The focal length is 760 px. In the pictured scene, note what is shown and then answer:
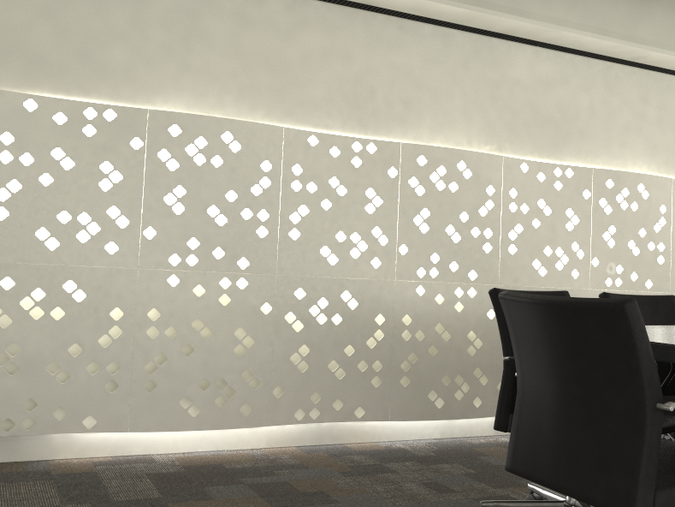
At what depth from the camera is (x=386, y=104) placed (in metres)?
3.61

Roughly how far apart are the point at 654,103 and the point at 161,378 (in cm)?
317

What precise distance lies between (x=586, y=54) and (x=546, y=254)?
3.69 feet

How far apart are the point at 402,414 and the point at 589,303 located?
208 centimetres

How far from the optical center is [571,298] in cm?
167

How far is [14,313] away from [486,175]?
2252 mm

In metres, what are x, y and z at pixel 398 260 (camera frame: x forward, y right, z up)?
(3.57, 0.28, -0.03)

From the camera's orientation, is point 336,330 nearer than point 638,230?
Yes

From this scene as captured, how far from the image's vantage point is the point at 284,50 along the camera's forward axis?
3.39m

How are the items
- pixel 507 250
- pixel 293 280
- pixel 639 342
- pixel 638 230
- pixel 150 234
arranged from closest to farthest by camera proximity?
pixel 639 342 → pixel 150 234 → pixel 293 280 → pixel 507 250 → pixel 638 230

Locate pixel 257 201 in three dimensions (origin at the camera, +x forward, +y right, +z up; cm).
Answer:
(327, -35, 22)

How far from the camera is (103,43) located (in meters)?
3.05

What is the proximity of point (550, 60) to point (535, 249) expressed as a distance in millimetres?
1030

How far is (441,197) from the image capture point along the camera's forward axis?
12.0 feet

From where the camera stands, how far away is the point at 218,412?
3.18 meters

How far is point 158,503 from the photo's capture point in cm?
250

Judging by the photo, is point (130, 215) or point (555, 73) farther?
point (555, 73)

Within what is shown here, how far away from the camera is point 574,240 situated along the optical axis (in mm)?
4029

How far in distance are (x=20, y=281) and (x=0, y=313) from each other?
0.16 m

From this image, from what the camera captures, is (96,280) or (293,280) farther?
(293,280)

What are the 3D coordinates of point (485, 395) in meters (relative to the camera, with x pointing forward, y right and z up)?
(3.77, 0.73, -0.70)

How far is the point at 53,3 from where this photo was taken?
296 centimetres

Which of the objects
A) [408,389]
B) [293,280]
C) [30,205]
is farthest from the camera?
[408,389]
